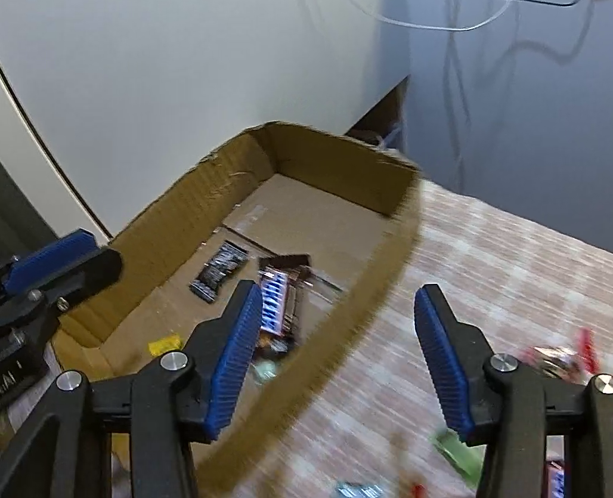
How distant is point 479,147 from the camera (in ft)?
2.267

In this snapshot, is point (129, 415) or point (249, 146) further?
point (249, 146)

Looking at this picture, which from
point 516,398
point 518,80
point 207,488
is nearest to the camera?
point 516,398

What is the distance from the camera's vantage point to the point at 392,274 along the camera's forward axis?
0.253 meters

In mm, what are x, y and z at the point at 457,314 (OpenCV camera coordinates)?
(101, 47, 234)

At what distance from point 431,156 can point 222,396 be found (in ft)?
2.705

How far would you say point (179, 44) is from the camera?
0.309m

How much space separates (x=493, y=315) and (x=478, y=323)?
0.013 metres

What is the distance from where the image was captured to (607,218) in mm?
569

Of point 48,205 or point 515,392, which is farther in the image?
point 48,205

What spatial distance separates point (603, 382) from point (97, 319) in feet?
1.028

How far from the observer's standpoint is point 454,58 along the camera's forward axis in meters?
0.584

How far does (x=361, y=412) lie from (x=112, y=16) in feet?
1.194

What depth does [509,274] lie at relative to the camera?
9.44 inches

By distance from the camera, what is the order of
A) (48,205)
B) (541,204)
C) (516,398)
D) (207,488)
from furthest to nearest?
(541,204), (48,205), (207,488), (516,398)

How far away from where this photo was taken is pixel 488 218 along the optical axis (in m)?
0.272

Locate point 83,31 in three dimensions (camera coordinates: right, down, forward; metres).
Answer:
(-0.196, -0.174, 0.230)

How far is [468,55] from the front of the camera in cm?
55.8

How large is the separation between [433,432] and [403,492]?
0.042 meters

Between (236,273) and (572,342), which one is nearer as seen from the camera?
(572,342)

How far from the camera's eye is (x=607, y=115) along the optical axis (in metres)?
0.441

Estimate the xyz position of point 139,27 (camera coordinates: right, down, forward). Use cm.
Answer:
(-15.9, -19.5, 26.8)

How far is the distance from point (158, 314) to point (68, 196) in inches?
5.46
